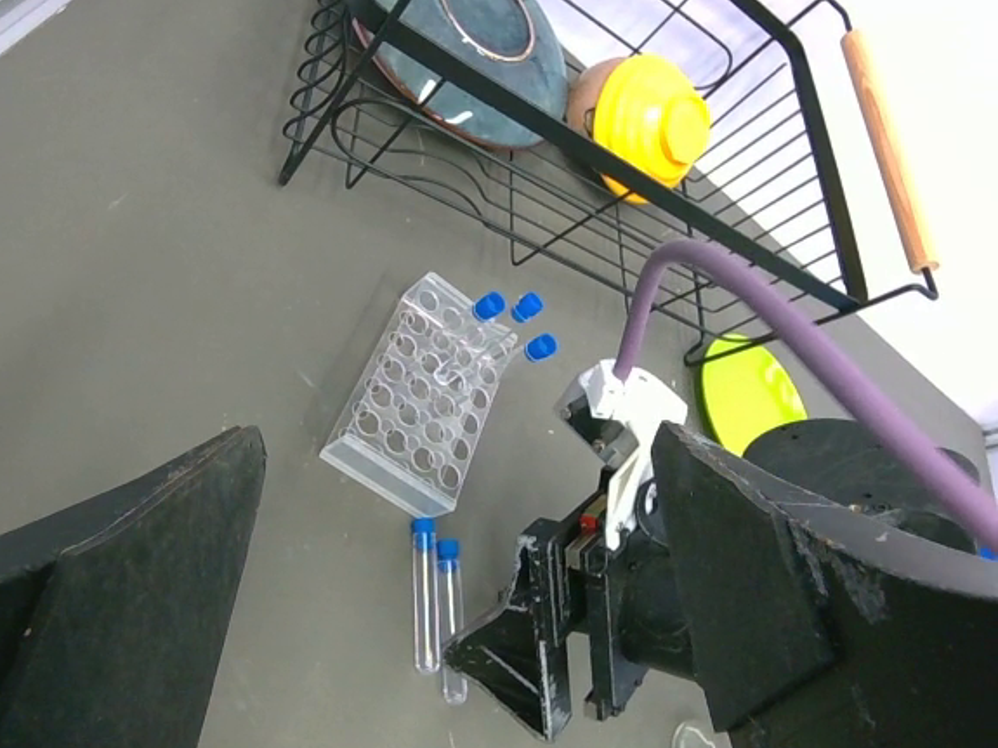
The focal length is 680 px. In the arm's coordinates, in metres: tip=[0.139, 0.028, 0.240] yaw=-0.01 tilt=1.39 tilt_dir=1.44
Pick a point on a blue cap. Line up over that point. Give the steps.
Blue cap: at (530, 306)
Spot straight below the gripper: (190, 582)
Offset right in the picture ≈ 0.140 m
Offset up in the picture ≈ 0.155 m
Picture right, in the arm's axes = (cos(yaw), sin(yaw)) = (cos(-0.01), sin(-0.01)) = (1.000, -0.010)
Picture up, in the arm's axes = (-sin(yaw), cos(yaw)) = (0.010, 1.000)
Move = offset right × picture right + offset up × picture up = 0.140 × (1.000, -0.010) + 0.155 × (0.010, 1.000) = (0.142, 0.154) m
New position = tip + move = (0.139, 0.028) + (0.142, 0.154) = (0.281, 0.182) m
Length of the move = √(0.142² + 0.154²) = 0.209 m
Lined up to begin with (within 0.02 m)? 0.209 ≥ 0.02, so no
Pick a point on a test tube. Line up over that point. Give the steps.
Test tube: at (426, 596)
Spot straight below the gripper: (190, 582)
Offset right in the picture ≈ 0.130 m
Offset up in the picture ≈ 0.005 m (measured in the arm's xy plane; from this camera angle, the point appears below the landing spot)
Picture right, in the arm's axes = (cos(yaw), sin(yaw)) = (cos(-0.01), sin(-0.01)) = (1.000, -0.010)
Picture up, in the arm's axes = (-sin(yaw), cos(yaw)) = (0.010, 1.000)
Move = offset right × picture right + offset up × picture up = 0.130 × (1.000, -0.010) + 0.005 × (0.010, 1.000) = (0.130, 0.004) m
New position = tip + move = (0.139, 0.028) + (0.130, 0.004) = (0.269, 0.032) m
Length of the move = √(0.130² + 0.004²) = 0.130 m
Lined up to begin with (within 0.02 m)? 0.130 ≥ 0.02, so no
